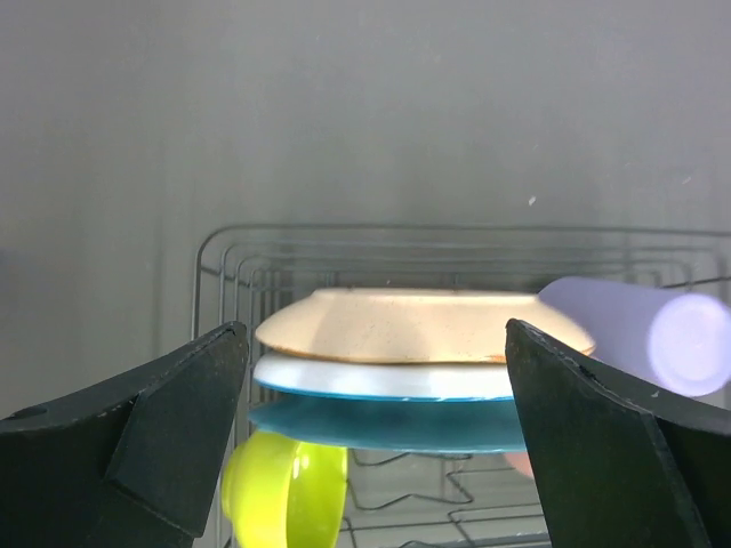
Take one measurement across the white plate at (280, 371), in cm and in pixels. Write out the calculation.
Physical size ~ 1.5 cm
Edge pixels: (382, 400), (384, 365)
Size in the image = sqrt((384 - 382)**2 + (400 - 365)**2) = 35 px
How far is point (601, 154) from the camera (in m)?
0.43
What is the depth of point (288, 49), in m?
0.39
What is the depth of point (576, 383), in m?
0.10
